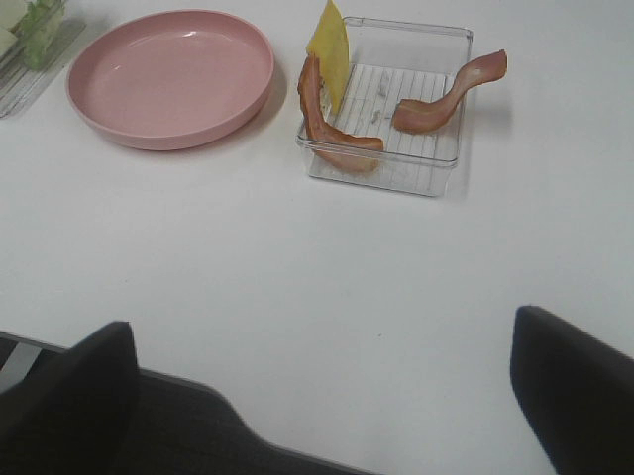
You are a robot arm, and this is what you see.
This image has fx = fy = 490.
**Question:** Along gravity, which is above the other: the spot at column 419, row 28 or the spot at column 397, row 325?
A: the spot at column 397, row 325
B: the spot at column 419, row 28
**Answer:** B: the spot at column 419, row 28

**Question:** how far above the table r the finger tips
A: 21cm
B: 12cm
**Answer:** A: 21cm

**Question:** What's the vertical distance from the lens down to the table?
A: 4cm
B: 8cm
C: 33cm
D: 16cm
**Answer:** C: 33cm

